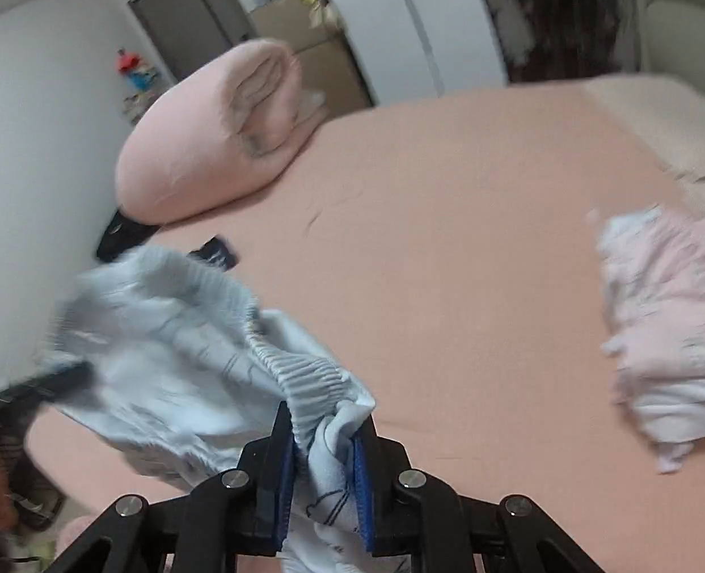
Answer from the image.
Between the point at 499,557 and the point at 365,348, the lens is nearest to the point at 499,557.
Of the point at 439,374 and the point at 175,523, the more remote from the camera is the point at 439,374.
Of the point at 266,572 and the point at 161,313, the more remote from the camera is the point at 266,572.
